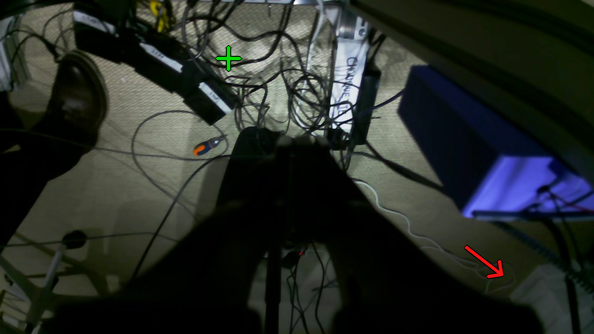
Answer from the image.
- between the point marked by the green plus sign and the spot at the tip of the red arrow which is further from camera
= spot at the tip of the red arrow
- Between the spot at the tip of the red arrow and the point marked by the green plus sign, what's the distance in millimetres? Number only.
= 1348
